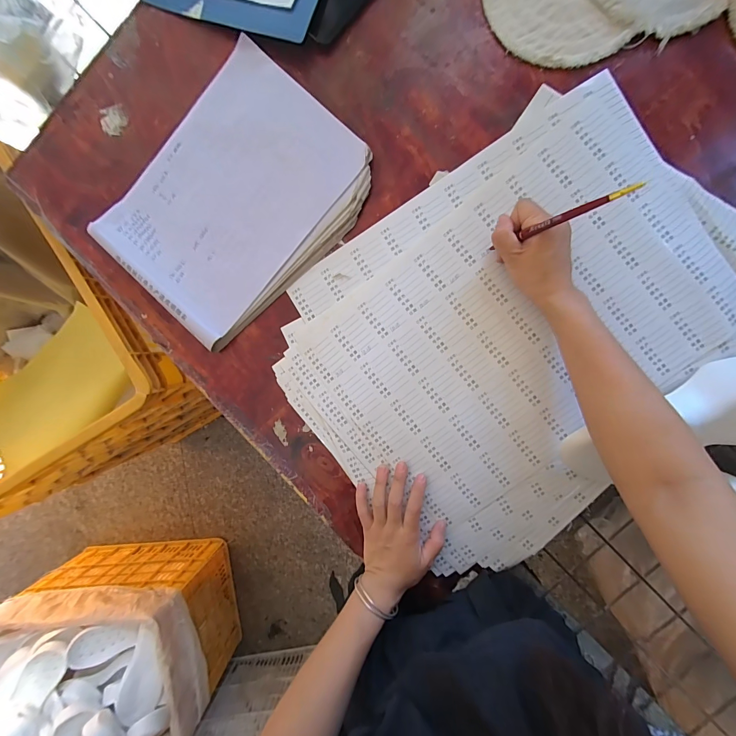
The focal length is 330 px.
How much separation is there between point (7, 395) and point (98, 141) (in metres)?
0.722

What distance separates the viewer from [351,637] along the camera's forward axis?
1.218 feet

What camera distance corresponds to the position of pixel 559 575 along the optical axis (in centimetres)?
125.0

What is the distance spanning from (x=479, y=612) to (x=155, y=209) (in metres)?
0.629

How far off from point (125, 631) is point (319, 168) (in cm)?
135.7

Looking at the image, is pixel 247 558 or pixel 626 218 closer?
pixel 626 218

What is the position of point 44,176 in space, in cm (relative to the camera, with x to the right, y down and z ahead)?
(-44.0, -26.0, 45.1)

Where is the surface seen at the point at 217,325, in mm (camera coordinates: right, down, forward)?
(-191, -54, 423)

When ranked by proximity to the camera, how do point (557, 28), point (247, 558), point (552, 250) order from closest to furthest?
point (552, 250)
point (557, 28)
point (247, 558)

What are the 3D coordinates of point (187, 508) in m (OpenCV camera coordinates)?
(-0.738, 0.572, 1.355)

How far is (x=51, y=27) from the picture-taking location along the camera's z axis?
427 millimetres

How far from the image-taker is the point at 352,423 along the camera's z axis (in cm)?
42.9

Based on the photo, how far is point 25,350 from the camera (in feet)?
2.774

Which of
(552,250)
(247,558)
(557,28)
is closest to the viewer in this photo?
(552,250)

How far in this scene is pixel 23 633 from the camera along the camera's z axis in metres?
1.004

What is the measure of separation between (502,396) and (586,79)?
14.68 inches

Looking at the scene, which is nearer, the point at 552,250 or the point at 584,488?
the point at 552,250

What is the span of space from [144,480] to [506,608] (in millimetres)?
1487

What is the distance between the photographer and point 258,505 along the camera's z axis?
4.387ft

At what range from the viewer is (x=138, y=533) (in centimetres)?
139.3

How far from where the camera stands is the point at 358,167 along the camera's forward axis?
1.296ft

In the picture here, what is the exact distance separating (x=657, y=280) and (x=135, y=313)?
653 millimetres

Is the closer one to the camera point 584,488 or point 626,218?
point 626,218
